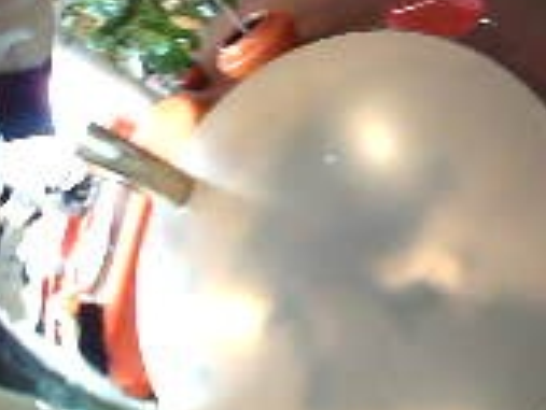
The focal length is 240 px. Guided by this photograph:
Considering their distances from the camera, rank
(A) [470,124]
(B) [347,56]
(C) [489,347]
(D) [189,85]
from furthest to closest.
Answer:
(D) [189,85]
(B) [347,56]
(A) [470,124]
(C) [489,347]

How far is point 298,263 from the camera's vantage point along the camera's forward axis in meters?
0.333

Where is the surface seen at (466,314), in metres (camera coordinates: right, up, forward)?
(0.195, -0.109, 0.183)

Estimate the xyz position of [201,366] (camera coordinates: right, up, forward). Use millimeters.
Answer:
(-131, -281, 366)

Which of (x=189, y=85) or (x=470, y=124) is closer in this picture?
(x=470, y=124)

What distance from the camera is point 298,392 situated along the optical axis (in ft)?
0.840

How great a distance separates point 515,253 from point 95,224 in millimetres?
2672

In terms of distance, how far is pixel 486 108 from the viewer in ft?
0.754

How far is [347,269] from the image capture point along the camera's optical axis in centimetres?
28.6

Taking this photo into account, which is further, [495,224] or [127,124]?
[127,124]

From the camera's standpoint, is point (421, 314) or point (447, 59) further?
point (447, 59)

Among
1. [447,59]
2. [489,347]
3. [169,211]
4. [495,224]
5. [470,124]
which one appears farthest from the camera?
[169,211]

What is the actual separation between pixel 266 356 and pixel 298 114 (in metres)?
0.415

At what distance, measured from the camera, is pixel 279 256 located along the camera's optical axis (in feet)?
1.171

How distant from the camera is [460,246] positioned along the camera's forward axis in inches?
8.33

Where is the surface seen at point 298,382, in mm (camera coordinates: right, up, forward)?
(30, -227, 262)

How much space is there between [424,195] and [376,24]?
198.1 centimetres

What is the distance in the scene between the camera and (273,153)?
0.451 m

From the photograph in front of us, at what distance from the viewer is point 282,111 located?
477 millimetres

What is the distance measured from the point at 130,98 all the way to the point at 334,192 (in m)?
3.478

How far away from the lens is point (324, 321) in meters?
0.277

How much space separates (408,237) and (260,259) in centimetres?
22.3

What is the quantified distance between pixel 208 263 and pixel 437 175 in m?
0.405
